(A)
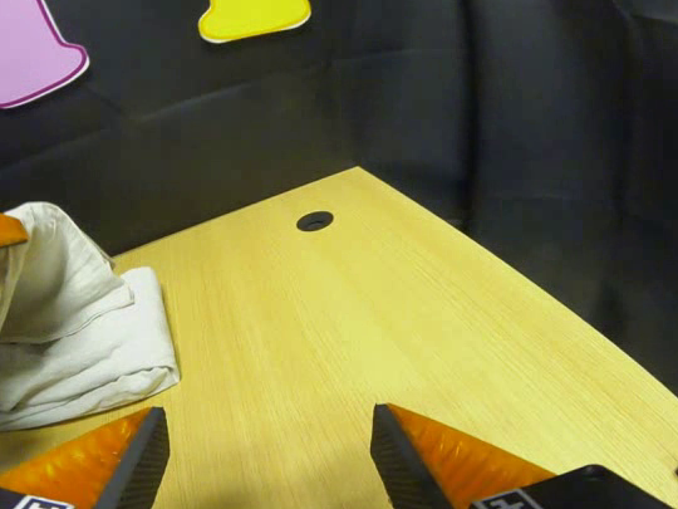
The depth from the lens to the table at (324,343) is 37.8 cm.
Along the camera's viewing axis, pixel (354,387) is 32.7 cm out.
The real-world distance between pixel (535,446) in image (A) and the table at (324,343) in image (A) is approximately 22.3 cm.
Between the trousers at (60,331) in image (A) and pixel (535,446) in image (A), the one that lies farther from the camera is the trousers at (60,331) in image (A).
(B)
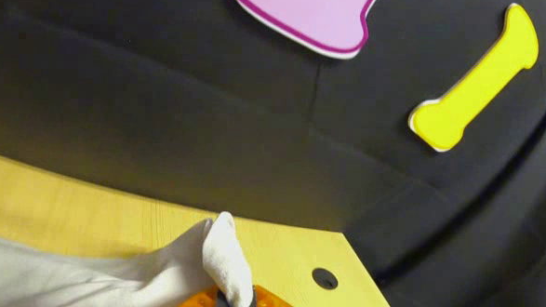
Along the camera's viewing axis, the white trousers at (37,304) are 15.1 cm out.
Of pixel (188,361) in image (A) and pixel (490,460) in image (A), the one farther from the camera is pixel (188,361) in image (A).
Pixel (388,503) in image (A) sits 22.8 cm from the camera.
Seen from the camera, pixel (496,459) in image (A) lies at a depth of 10.4 cm.
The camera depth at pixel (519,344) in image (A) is 32.8 cm.
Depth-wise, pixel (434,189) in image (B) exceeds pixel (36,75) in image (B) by 34.5 cm.
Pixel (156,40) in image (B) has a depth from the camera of 22.4 cm.
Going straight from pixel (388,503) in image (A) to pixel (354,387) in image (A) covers 12.1 cm.
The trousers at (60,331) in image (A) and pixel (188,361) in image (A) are 15.3 cm apart.
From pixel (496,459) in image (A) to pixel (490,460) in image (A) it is 0.2 cm.
